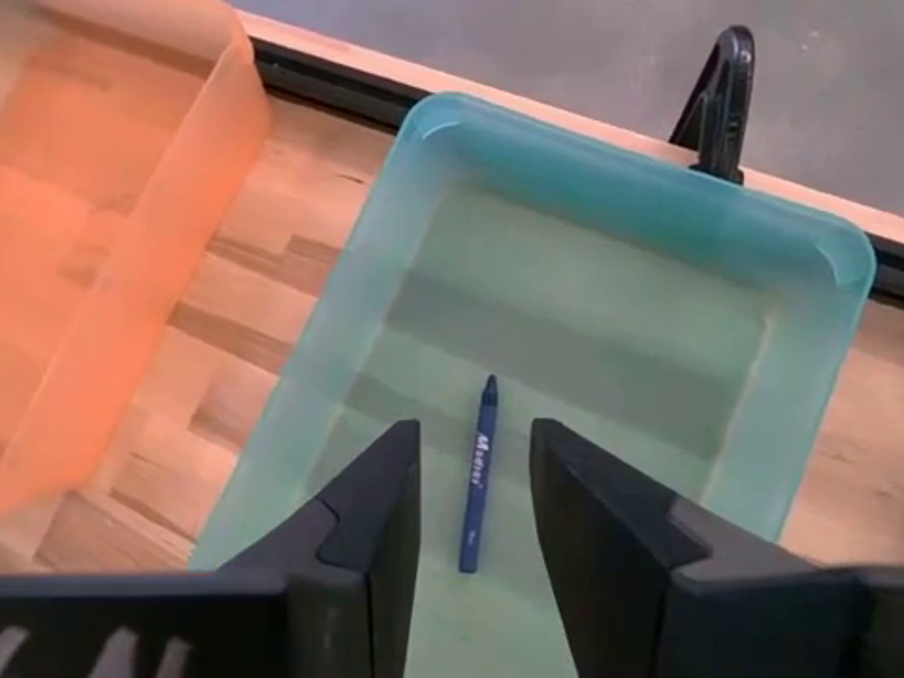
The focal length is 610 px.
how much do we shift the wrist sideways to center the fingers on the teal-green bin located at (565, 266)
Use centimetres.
Roughly 6 cm to the right for the teal-green bin located at (565, 266).

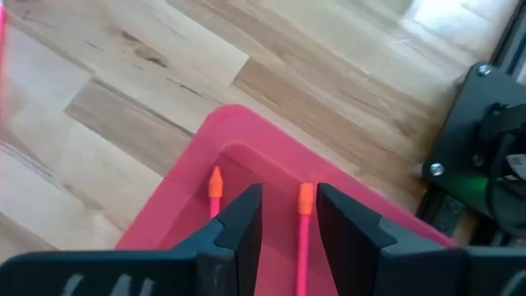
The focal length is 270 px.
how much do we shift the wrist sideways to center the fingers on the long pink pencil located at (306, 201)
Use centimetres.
Roughly 2 cm to the right for the long pink pencil located at (306, 201).

